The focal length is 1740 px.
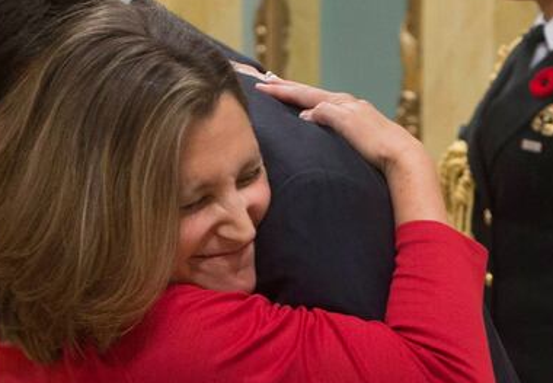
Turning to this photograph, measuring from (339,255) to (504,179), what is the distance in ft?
8.06

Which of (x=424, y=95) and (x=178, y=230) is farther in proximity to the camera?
(x=424, y=95)

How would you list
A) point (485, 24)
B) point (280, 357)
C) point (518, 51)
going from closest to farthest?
1. point (280, 357)
2. point (518, 51)
3. point (485, 24)

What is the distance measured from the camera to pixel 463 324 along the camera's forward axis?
1.34 meters

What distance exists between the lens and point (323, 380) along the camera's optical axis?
129 cm

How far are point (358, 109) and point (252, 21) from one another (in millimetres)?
5859

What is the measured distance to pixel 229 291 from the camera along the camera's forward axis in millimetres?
1339

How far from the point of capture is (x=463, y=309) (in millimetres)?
1352

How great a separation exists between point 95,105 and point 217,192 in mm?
113

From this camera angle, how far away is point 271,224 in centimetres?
136

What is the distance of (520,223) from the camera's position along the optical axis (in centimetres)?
375

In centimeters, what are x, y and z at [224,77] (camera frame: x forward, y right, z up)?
(136, -4, 9)

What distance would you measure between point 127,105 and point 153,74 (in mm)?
33

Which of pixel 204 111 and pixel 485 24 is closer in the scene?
pixel 204 111

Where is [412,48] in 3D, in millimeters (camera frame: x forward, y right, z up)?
(5989, 461, 483)

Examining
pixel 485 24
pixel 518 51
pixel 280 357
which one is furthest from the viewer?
pixel 485 24

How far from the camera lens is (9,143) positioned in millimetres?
1328

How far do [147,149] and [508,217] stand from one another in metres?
2.57

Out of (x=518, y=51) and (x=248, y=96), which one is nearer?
(x=248, y=96)

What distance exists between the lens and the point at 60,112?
131 centimetres

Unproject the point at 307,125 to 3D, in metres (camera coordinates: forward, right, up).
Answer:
(1.43, 0.03, 0.05)

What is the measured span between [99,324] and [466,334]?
28 cm

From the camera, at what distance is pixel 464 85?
19.2ft
